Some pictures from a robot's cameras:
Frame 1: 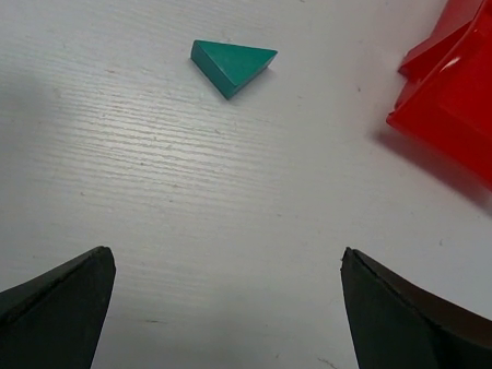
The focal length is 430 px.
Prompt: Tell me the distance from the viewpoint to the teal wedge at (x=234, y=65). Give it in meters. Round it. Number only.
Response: 0.25

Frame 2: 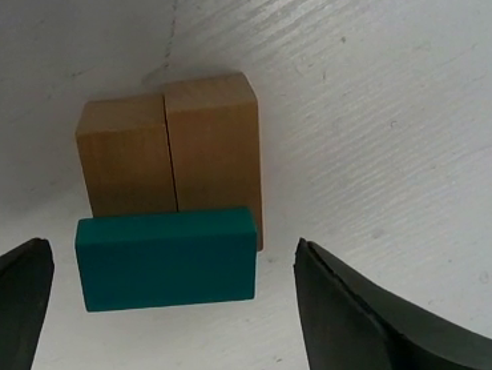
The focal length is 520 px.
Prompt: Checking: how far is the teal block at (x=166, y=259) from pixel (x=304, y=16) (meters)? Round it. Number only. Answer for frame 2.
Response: 0.08

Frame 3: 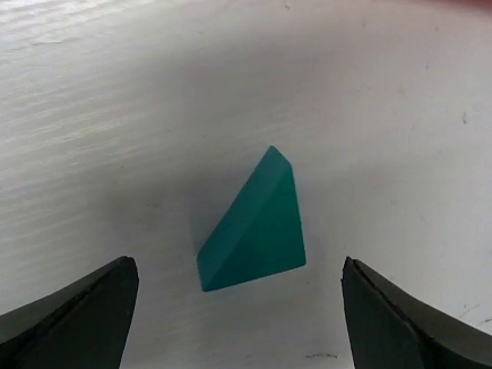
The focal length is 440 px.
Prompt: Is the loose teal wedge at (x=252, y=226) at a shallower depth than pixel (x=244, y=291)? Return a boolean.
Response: True

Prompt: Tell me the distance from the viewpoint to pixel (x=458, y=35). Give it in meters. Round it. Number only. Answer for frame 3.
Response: 0.16

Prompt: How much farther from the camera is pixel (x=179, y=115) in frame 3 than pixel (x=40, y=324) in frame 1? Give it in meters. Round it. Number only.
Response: 0.05

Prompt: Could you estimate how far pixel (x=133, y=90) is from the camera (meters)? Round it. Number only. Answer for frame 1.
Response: 0.26

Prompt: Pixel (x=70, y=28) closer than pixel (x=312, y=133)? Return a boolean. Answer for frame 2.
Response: True

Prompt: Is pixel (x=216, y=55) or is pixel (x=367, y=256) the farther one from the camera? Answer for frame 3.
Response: pixel (x=367, y=256)

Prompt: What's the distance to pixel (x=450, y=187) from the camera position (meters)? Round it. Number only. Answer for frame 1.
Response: 0.30

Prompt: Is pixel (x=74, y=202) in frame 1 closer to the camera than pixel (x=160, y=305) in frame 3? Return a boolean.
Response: False

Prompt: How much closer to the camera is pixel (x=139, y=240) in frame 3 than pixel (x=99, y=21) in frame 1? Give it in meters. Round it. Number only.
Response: 0.10

